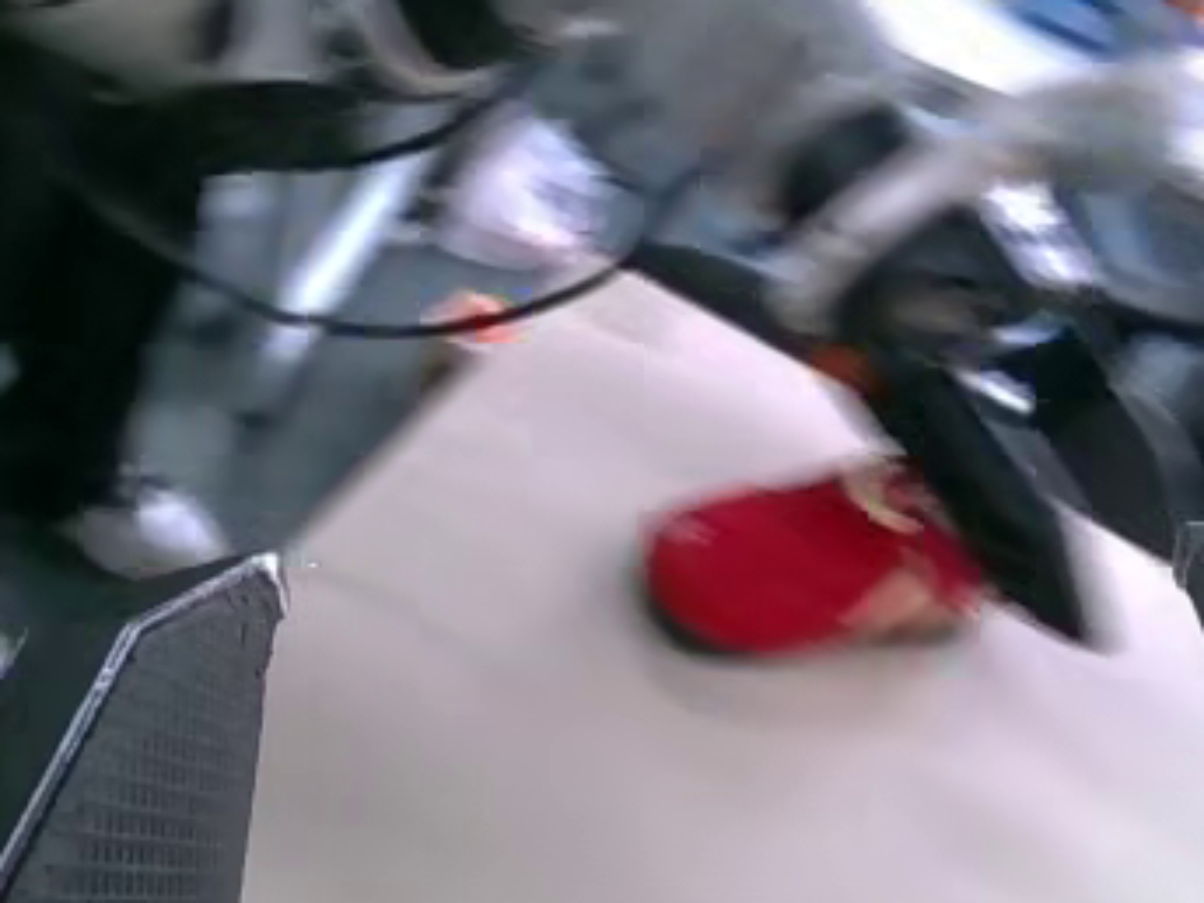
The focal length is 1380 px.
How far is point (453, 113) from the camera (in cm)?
41.2
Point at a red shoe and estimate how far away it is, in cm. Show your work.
Location: (841, 561)
Endpoints: (802, 489), (820, 649)
Apparent size = sqrt((820 - 802)^2 + (649 - 489)^2) = 161 px
Real size ≈ 6.3 cm
Depth = focal length * real size / apparent size = 1380 * 6.3 / 161 = 54.0 cm
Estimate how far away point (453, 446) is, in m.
0.562
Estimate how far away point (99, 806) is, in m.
0.071
